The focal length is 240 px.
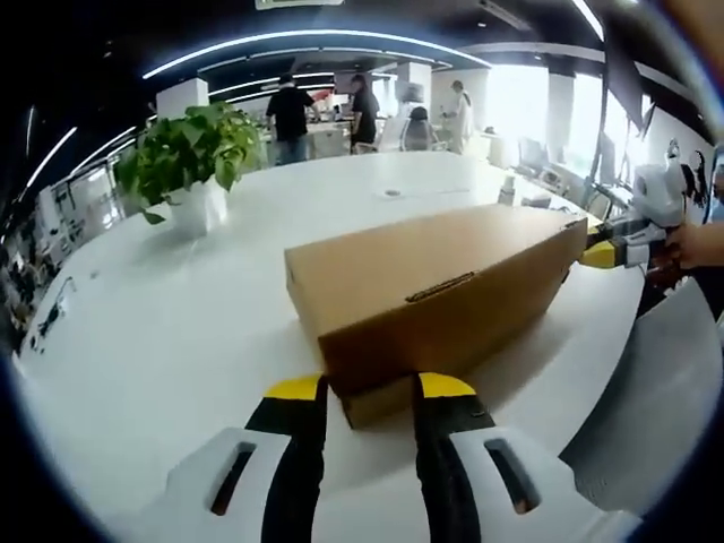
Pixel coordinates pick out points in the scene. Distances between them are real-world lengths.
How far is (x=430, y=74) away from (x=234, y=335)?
685.6 cm

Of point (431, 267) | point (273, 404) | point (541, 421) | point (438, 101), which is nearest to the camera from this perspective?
point (273, 404)

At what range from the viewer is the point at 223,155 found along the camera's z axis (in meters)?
0.402

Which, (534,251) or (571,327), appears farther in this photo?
(571,327)

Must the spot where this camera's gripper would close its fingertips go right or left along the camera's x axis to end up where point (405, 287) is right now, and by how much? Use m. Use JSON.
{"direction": "right", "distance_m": 0.019}

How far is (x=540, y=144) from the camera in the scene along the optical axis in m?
2.191

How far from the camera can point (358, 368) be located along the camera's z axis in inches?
4.07

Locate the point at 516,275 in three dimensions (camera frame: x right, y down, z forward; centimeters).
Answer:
(9.7, 0.4, 13.8)

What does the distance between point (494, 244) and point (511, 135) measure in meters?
5.287

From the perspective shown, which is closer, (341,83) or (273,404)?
(273,404)

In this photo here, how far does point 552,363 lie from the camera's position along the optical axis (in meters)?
0.199

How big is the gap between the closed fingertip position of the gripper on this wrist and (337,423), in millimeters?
98

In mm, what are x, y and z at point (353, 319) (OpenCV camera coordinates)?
(-7, 19, 91)

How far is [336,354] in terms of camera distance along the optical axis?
0.092 m

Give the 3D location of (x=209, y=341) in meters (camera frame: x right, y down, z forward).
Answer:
(-0.196, 0.087, 0.234)

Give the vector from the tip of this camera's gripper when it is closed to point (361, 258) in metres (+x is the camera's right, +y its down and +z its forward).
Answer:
(-0.003, -0.057, 0.024)

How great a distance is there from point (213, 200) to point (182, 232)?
0.120m

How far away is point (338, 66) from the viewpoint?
14.189 ft

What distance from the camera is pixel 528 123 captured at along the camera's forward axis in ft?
10.829

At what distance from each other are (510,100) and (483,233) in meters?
5.501

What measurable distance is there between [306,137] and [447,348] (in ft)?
9.516

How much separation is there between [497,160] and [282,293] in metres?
4.843

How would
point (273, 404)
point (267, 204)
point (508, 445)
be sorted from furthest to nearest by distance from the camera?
point (267, 204) → point (273, 404) → point (508, 445)

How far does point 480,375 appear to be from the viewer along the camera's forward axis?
0.204 m

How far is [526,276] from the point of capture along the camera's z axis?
0.149 metres

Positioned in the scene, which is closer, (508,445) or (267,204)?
(508,445)

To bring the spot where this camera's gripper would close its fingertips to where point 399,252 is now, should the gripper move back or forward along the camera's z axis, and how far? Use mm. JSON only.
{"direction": "forward", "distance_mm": 26}
